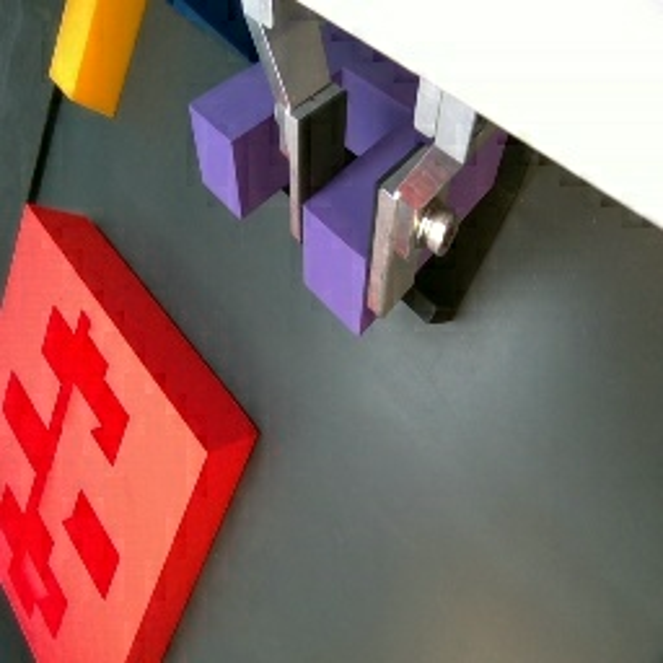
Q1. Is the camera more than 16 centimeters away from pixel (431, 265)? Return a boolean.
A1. true

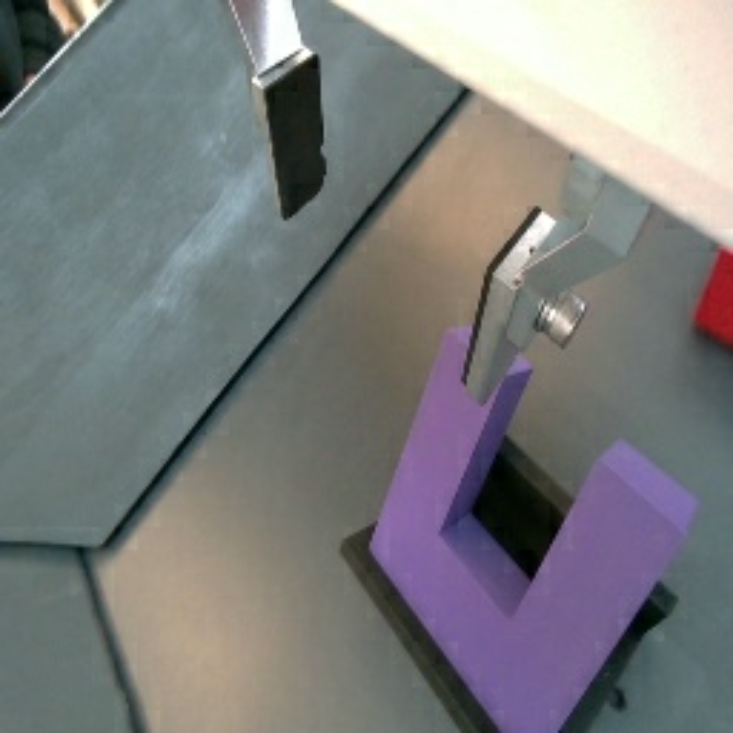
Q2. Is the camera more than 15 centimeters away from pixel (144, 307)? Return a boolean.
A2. true

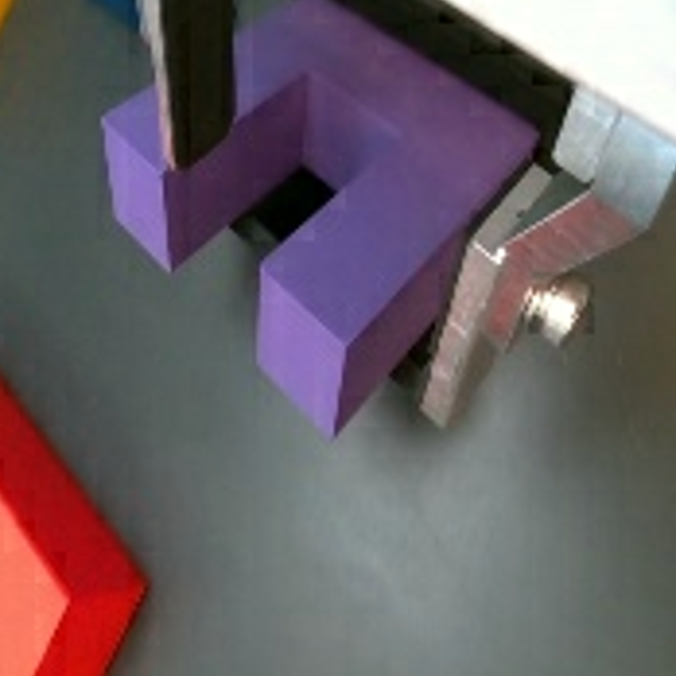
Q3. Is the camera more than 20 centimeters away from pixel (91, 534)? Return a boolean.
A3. true

